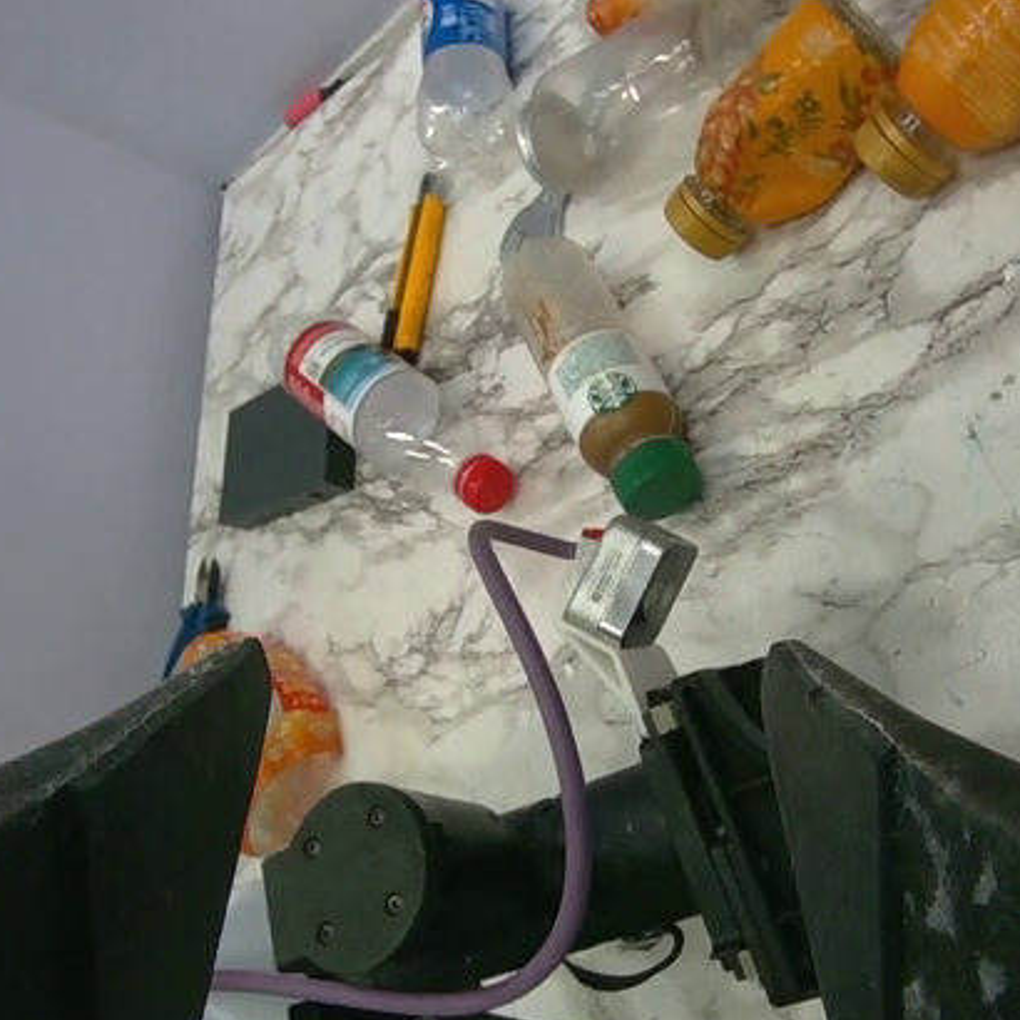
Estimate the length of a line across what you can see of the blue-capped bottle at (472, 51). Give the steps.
Physical size ≈ 5.4 cm
Edges: (424, 51), (508, 51)
Size in the image = 508 - 424 = 84 px
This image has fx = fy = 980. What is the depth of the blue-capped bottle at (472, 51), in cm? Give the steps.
Depth = focal length · physical size / size in the image = 980 · 5.4 / 84 = 63.0 cm
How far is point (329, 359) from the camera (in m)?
0.62
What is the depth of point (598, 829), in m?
0.34
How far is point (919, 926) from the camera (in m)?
0.09
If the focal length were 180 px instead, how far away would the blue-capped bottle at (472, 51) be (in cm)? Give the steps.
Depth = focal length · physical size / size in the image = 180 · 5.4 / 84 = 11.6 cm
